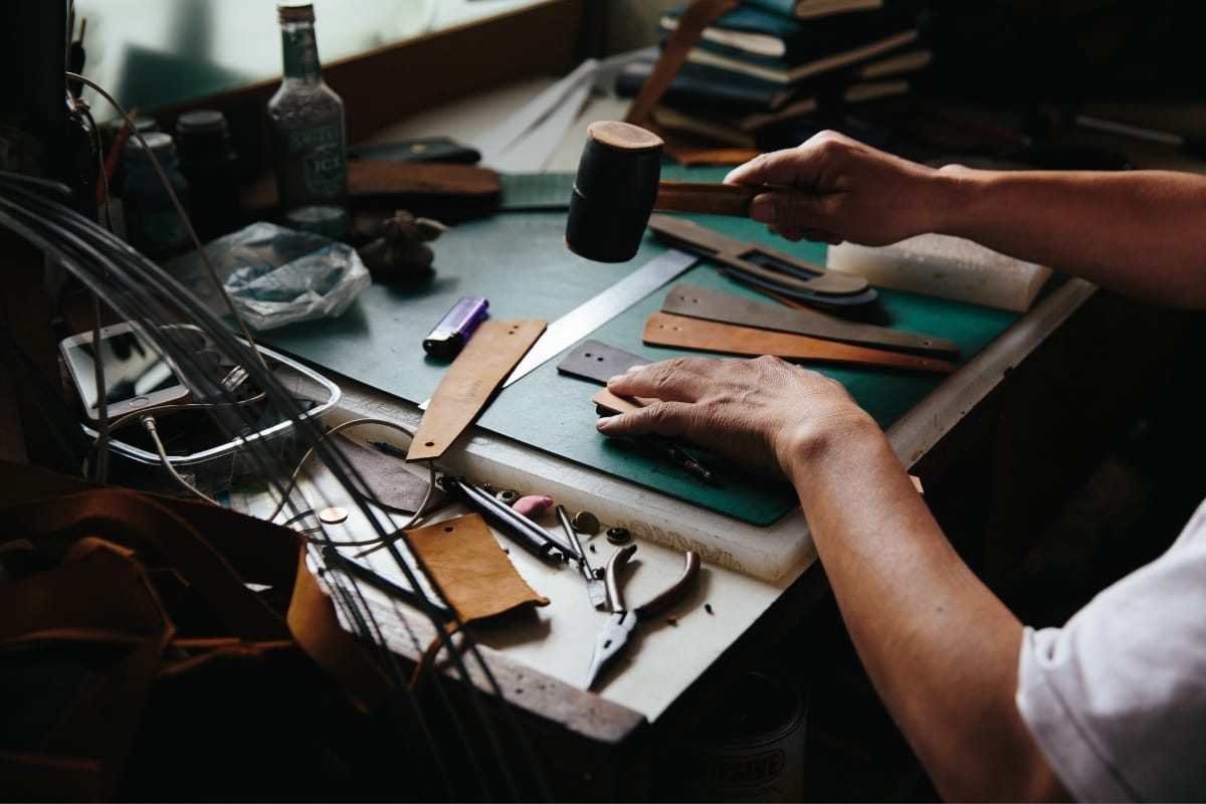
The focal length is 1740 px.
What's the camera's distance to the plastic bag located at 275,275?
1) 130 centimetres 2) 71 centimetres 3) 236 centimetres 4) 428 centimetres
1)
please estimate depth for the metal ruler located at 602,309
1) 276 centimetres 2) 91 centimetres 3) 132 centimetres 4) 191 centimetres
3)
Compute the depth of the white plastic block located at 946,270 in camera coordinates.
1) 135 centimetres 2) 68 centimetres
1)
